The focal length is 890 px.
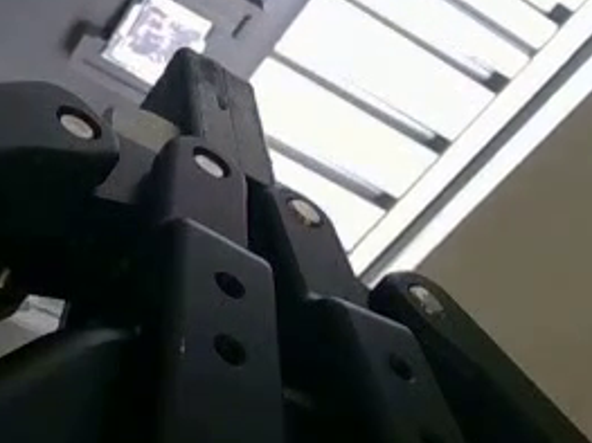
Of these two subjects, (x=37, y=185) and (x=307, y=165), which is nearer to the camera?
(x=37, y=185)

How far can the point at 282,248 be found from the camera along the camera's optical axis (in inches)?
4.55

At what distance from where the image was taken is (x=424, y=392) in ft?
0.307

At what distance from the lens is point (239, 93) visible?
0.155 m

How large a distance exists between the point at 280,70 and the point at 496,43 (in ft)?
0.315

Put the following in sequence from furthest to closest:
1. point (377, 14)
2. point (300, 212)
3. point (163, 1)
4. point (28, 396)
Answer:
point (377, 14), point (163, 1), point (300, 212), point (28, 396)

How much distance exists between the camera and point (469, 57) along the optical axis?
405 millimetres

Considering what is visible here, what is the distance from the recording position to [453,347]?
112 millimetres

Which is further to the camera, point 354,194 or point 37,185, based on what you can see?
point 354,194

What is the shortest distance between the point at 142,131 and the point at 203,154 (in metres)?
0.012

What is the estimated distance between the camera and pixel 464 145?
1.419 ft

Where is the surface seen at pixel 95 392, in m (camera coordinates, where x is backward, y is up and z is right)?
(-0.081, -0.015, -0.018)

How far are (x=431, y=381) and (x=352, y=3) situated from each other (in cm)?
30.4

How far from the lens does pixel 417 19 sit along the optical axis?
1.276ft

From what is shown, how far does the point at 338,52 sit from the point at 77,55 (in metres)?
0.115

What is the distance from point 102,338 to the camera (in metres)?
0.087

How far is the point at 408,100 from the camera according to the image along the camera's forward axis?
414 mm

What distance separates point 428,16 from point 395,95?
41 millimetres

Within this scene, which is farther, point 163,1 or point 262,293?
point 163,1

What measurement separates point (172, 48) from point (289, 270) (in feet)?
0.878

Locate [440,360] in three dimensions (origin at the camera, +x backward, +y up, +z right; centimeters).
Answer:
(-11.1, -1.6, 1.7)

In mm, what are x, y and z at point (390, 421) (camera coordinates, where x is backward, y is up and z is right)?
(-86, -18, 8)

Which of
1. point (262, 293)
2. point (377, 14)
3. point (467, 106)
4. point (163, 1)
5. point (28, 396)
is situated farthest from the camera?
point (467, 106)
